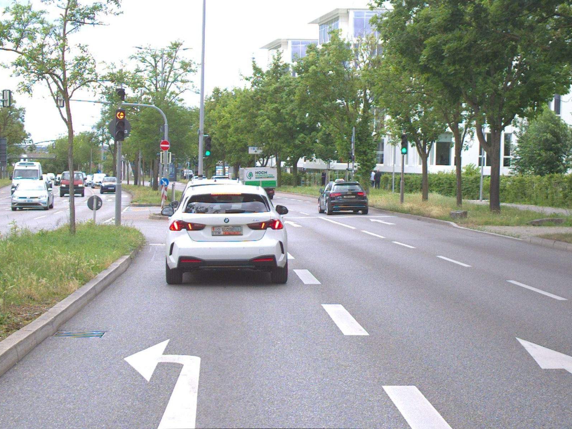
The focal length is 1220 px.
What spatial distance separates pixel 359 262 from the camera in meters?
22.9

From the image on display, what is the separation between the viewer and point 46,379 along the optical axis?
946cm

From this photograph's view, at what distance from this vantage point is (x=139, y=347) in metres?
11.3

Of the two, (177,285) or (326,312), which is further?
(177,285)

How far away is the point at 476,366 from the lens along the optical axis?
10.3 metres

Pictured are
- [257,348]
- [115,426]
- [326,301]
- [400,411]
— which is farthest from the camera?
[326,301]

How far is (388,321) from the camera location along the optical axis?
13434 mm

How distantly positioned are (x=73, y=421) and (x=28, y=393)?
1.04 meters

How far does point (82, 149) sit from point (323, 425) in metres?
19.6

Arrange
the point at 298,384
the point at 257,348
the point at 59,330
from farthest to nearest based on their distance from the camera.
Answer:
the point at 59,330 > the point at 257,348 > the point at 298,384

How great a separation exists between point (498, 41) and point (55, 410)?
78.6ft

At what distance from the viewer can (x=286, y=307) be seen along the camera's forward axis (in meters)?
15.0

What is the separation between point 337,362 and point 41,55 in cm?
1620

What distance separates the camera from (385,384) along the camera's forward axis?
923cm

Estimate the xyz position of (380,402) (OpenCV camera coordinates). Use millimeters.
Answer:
(653, 1293, 8506)

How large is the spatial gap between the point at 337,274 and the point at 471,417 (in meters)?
12.1

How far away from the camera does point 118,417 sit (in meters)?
8.00

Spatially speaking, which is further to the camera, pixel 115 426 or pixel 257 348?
pixel 257 348

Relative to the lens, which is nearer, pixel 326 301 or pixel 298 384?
pixel 298 384

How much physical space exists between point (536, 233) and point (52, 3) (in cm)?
1460

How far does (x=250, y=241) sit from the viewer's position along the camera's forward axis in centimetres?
1747

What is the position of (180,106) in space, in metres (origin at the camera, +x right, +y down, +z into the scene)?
(-6.52, -6.63, 75.77)

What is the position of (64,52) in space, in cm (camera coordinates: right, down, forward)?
(-453, -331, 2502)
